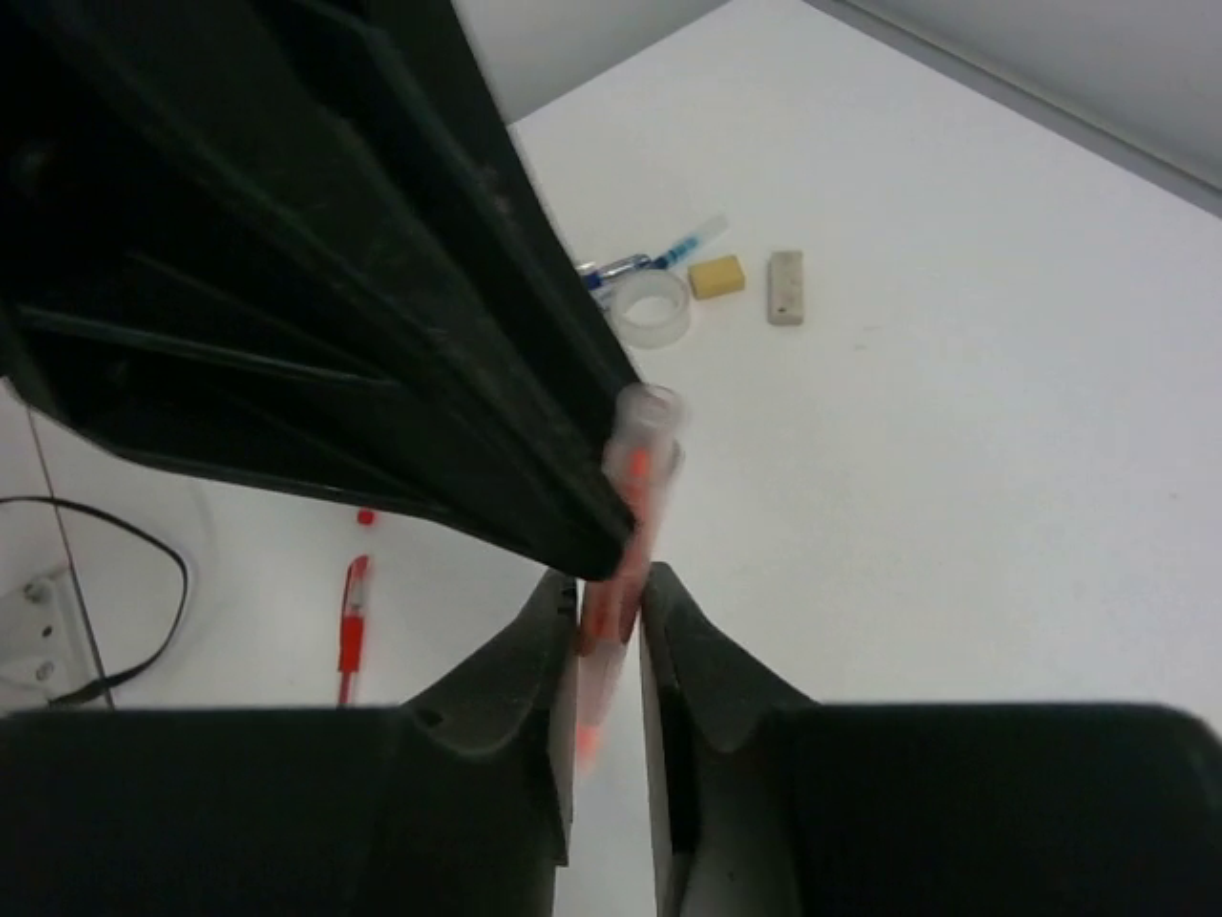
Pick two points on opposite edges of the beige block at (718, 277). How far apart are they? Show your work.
Actual span ≈ 3.4 cm
Endpoints: (691, 284), (743, 271)
Apparent span = √((743 - 691)² + (284 - 271)²) = 54 px
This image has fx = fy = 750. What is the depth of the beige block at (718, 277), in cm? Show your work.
Distance from the camera = focal length · actual span / apparent span = 750 · 3.4 / 54 = 47.2 cm
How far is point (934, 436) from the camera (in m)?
0.41
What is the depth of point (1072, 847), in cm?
3.0
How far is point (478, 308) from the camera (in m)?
0.09
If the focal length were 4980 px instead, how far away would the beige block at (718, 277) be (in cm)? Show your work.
Distance from the camera = focal length · actual span / apparent span = 4980 · 3.4 / 54 = 313.6 cm
